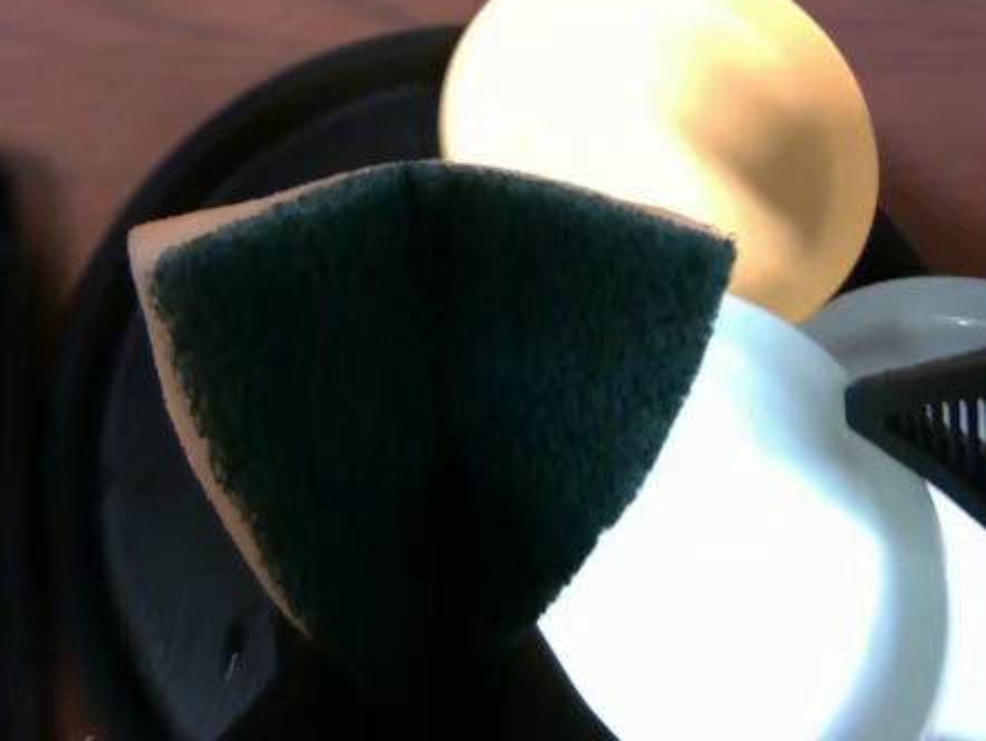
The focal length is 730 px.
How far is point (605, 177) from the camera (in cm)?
31.2
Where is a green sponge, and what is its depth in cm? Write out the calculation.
Position in the image: (438, 326)
Edges: (223, 486), (719, 297)
Apparent size = sqrt((719 - 223)^2 + (486 - 297)^2) = 531 px
Physical size: about 5.0 cm
Depth = focal length * physical size / apparent size = 730 * 5.0 / 531 = 6.9 cm
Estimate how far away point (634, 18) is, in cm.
33.0
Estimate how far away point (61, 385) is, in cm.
24.3
